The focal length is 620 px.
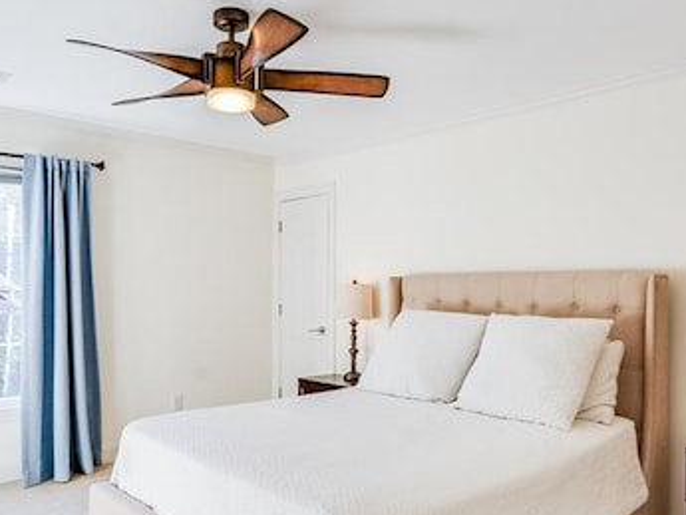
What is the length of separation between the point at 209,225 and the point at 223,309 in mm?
696

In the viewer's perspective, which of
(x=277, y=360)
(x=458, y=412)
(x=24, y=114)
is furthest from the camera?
(x=277, y=360)

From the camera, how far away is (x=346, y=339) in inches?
191

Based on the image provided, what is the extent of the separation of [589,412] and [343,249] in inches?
93.7

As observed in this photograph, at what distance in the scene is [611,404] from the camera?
9.95 feet

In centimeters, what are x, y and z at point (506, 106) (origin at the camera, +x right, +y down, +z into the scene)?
(95, -89, 386)

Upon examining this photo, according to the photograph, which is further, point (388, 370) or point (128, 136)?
point (128, 136)

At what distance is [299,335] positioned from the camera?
524 cm

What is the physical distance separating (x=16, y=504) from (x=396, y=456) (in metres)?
2.48

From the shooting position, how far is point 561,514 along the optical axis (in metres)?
2.34

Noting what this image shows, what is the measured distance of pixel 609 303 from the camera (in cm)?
334

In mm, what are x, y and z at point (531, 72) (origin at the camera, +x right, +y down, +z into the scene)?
(943, -930, 3332)

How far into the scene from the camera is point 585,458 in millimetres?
2549

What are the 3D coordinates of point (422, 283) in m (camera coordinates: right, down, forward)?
(0.52, 0.18, 4.23)

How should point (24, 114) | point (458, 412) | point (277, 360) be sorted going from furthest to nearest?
point (277, 360)
point (24, 114)
point (458, 412)

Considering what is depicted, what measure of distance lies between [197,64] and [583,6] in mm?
1537

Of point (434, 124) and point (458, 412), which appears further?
point (434, 124)

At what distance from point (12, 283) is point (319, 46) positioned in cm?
259

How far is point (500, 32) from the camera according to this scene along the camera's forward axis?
284 cm

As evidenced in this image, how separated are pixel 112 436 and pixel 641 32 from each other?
3.98 meters

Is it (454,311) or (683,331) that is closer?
(683,331)

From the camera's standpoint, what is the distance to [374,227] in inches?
186

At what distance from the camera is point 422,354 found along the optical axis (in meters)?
3.48
